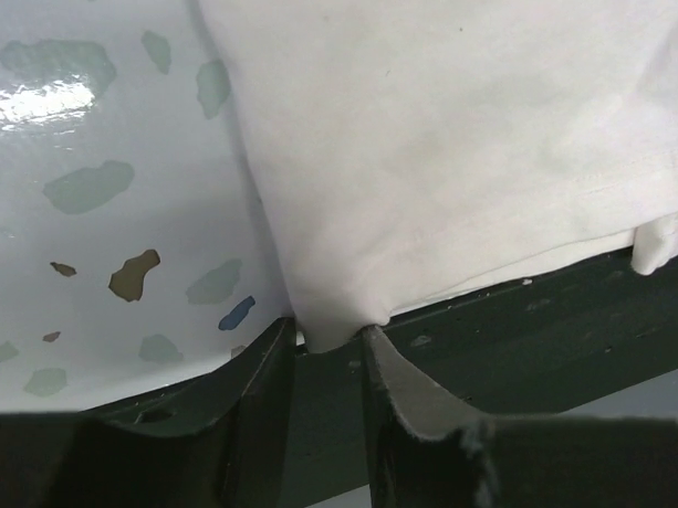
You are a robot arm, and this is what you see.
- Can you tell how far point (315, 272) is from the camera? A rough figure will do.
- About 5 inches
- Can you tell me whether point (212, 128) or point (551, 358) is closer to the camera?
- Point (212, 128)
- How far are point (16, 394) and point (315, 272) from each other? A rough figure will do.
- About 4 inches
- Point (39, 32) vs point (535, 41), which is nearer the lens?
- Point (39, 32)
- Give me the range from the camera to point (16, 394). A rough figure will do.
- About 5 inches
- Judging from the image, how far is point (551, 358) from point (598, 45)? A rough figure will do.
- About 6 inches
